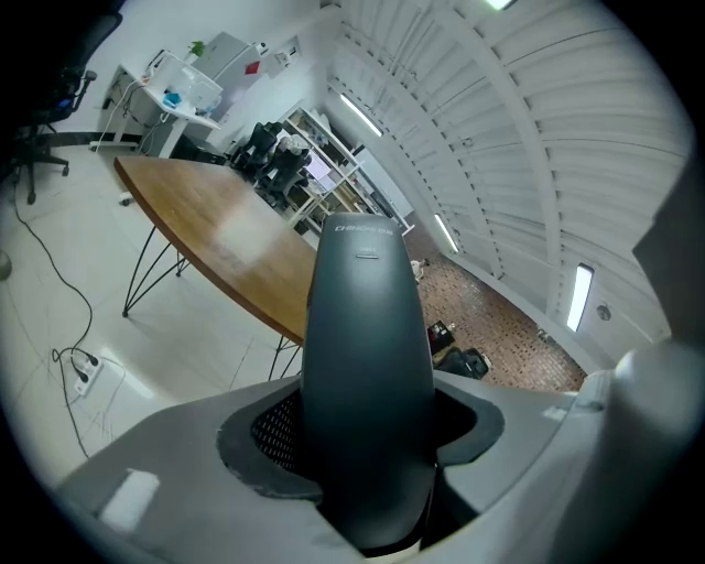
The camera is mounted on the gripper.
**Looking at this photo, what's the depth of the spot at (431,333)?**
Approximately 2.79 m.

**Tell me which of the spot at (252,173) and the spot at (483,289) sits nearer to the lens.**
The spot at (252,173).

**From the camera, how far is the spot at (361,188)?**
Approximately 3.16 m.

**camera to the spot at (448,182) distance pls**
Approximately 2.38 m.

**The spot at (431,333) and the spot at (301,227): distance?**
Approximately 2.78 m.

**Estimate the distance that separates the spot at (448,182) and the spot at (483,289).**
Approximately 2.18 m.

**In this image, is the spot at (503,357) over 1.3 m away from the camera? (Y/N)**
Y.

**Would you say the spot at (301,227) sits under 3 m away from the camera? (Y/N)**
Y.

